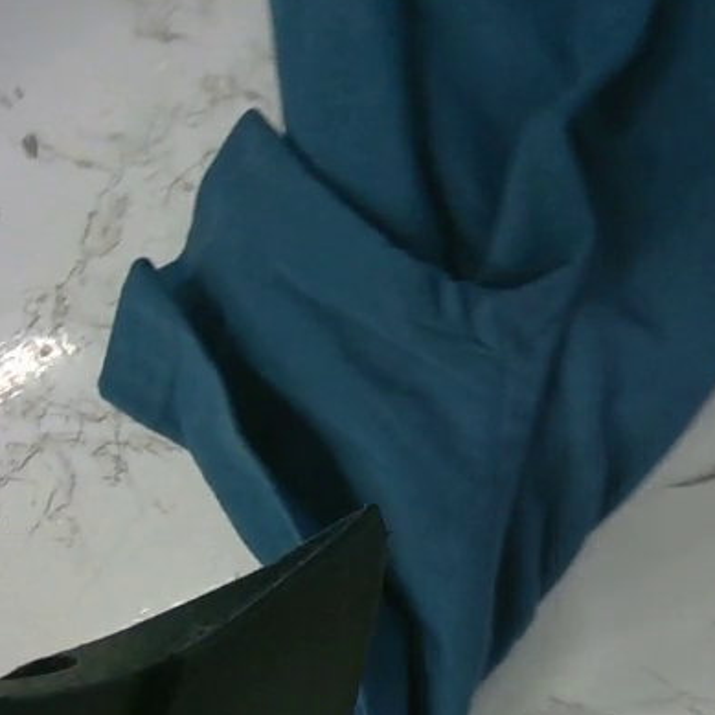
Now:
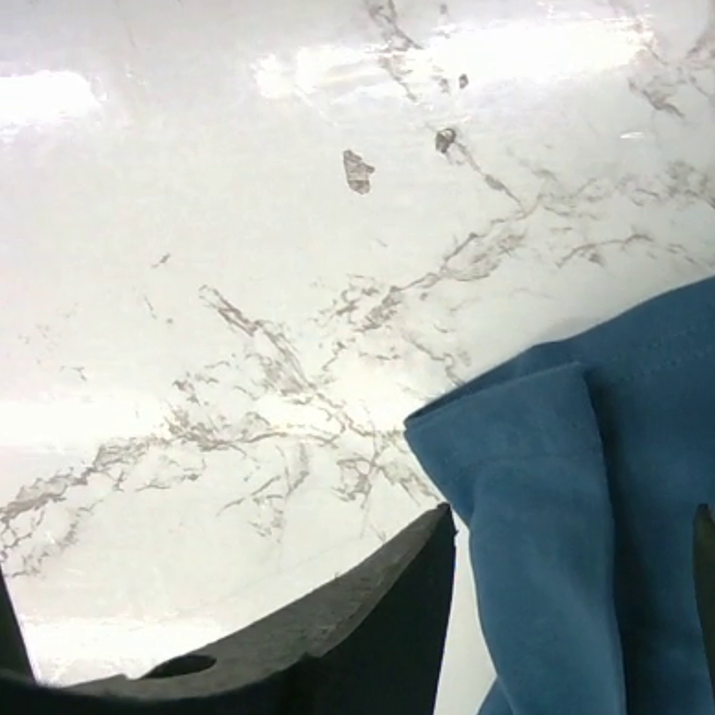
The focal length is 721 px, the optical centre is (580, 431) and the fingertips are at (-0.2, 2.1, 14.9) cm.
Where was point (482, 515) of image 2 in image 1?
[189, 435]
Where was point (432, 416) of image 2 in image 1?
[106, 366]
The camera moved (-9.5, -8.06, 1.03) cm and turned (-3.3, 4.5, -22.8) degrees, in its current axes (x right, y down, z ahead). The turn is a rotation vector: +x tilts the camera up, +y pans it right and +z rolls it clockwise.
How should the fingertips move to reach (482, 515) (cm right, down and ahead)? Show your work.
In image 1: (189, 435)
Lens distortion: small
Corrected for the turn = (189, 435) rotated by (3.3, -4.5, 22.8) degrees = (150, 222)
Disparity in x = 150 - 482 = -332 px
Pixels from centre = 150 - 580 = -430 px
Depth = (focal length * move right - pixels from centre * move ahead) / disparity = (721 * (-9.5) - (-430) * 1.03) / (-332) = (-6849.5 - (-442.9)) / (-332) = -6406.6 / (-332) = 19.3 cm
Right of the camera = (x - centre x) * depth / focal length = (482 - 580) * 19.3 / 721 = -2.6 cm
Down from the camera = (y - centre y) * depth / focal length = (515 - 431) * 19.3 / 721 = 2.2 cm
From the fingertips = (right, down, depth) - fingertips = (-2.6, 2.2, 19.3) - (-0.2, 2.1, 14.9) = (-2.4, 0.1, 4.4) cm
If I closed now, would that point be between the fingertips? no
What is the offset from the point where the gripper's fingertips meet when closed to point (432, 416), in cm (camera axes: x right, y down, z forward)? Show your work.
In image 1: (106, 366)
Lens distortion: small
Corrected for the turn = (106, 366) rotated by (3.3, -4.5, 22.8) degrees = (91, 117)
Disparity in x = 91 - 432 = -341 px
Pixels from centre = 91 - 580 = -489 px
Depth = (focal length * move right - pixels from centre * move ahead) / disparity = (721 * (-9.5) - (-489) * 1.03) / (-341) = (-6849.5 - (-503.67)) / (-341) = -6345.83 / (-341) = 18.6 cm
Right of the camera = (x - centre x) * depth / focal length = (432 - 580) * 18.6 / 721 = -3.8 cm
Down from the camera = (y - centre y) * depth / focal length = (416 - 431) * 18.6 / 721 = -0.4 cm
From the fingertips = (right, down, depth) - fingertips = (-3.8, -0.4, 18.6) - (-0.2, 2.1, 14.9) = (-3.6, -2.5, 3.7) cm
If I closed now, would that point be between the fingertips? no
